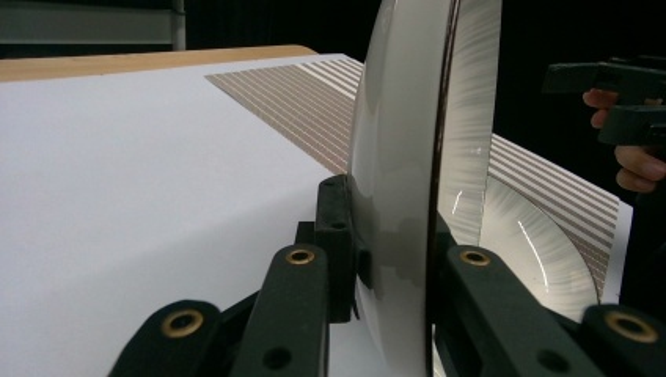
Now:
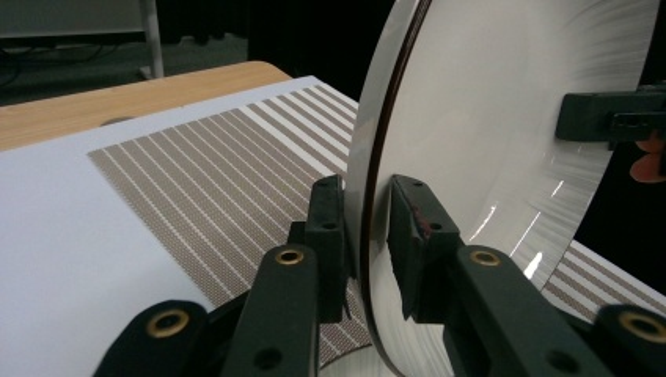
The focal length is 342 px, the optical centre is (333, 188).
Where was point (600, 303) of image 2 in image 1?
[558, 187]
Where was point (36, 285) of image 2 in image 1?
[198, 129]
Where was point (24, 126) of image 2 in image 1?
[155, 61]
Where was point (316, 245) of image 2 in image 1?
on the gripper
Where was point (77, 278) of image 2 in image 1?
[220, 130]
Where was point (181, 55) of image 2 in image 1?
hidden
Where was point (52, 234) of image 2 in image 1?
[197, 110]
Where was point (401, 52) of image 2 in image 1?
moved
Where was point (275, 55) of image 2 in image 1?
hidden
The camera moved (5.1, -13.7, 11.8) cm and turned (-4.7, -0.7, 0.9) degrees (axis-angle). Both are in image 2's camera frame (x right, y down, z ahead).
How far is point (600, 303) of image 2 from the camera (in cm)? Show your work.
In image 1: (558, 187)
Lens distortion: small
Without the rotation = (558, 187) rotated by (4.7, 0.7, -0.9) degrees = (565, 155)
Shift in y = 155 - 303 = -148 px
Pixels from centre = 155 - 188 = -33 px
Depth = (focal length * move down - pixels from centre * move ahead) / shift = (342 * (-13.7) - (-33) * 11.8) / (-148) = (-4685.4 - (-389.4)) / (-148) = -4296 / (-148) = 29.0 cm
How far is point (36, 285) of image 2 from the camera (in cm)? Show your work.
In image 1: (198, 129)
Lens distortion: small
Without the rotation = (198, 129) rotated by (4.7, 0.7, -0.9) degrees = (199, 102)
Shift in y = 102 - 285 = -183 px
Pixels from centre = 102 - 188 = -86 px
Depth = (focal length * move down - pixels from centre * move ahead) / shift = (342 * (-13.7) - (-86) * 11.8) / (-183) = (-4685.4 - (-1014.8)) / (-183) = -3670.6 / (-183) = 20.1 cm
